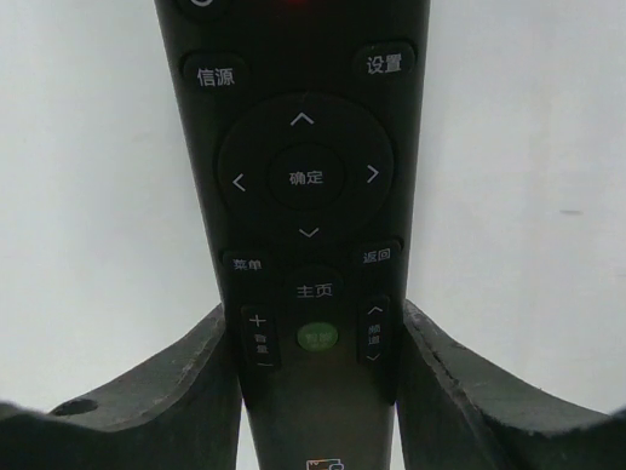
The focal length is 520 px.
Comparing the point at [160, 446] and the point at [354, 388], the more distant object is the point at [354, 388].
The range from the camera to the point at [88, 112] is 0.225 m.
The straight-line distance between the point at [530, 161] and the point at [216, 80] is 0.138 m.
In this image, the depth of the point at [23, 315] is roughly 0.259 m.
Ranking the point at [530, 161] and the point at [216, 80] by depth, the farther comes out as the point at [530, 161].
